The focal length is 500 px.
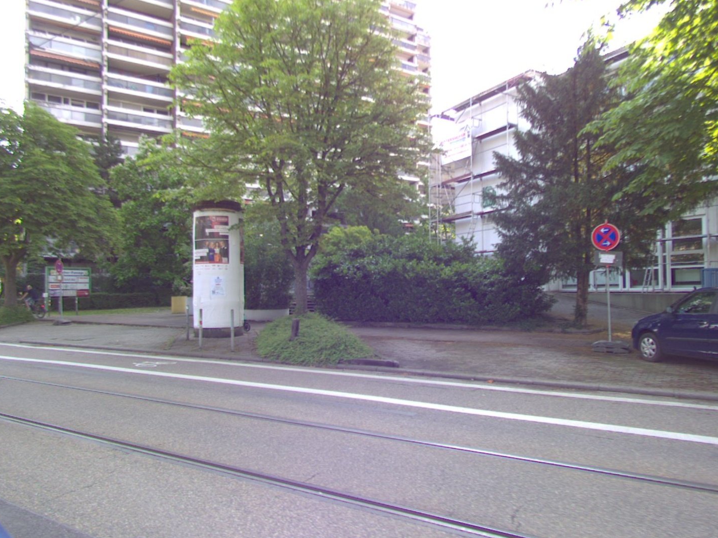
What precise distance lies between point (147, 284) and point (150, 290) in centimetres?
423

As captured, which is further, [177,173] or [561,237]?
[177,173]

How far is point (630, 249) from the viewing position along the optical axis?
1293cm

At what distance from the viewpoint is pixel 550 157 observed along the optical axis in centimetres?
1434

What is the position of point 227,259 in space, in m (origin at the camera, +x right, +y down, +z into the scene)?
(-3.87, -0.27, 15.04)

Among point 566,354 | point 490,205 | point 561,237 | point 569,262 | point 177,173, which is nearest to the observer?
point 566,354

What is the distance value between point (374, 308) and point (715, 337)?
36.5 ft

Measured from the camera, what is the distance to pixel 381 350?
32.5 ft

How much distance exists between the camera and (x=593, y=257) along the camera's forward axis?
45.4 feet

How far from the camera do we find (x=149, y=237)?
3455 centimetres

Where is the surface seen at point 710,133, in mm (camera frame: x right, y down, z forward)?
(6676, -2496, 9238)

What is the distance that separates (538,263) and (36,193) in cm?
2314

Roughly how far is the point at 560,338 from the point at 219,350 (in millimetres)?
8441

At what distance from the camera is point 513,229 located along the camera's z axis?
2525 cm

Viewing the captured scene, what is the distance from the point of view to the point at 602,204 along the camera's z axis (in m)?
12.8

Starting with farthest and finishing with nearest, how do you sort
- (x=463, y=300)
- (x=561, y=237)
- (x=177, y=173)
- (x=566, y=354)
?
(x=177, y=173) → (x=463, y=300) → (x=561, y=237) → (x=566, y=354)

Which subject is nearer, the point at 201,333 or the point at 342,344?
the point at 342,344

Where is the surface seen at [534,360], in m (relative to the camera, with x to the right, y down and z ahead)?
(3.39, 1.71, 9.54)

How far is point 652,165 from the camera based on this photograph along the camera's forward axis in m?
12.3

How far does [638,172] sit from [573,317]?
4.66 m

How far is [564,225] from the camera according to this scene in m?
14.2

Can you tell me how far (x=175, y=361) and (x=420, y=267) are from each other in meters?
9.04

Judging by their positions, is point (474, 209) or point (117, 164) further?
point (117, 164)
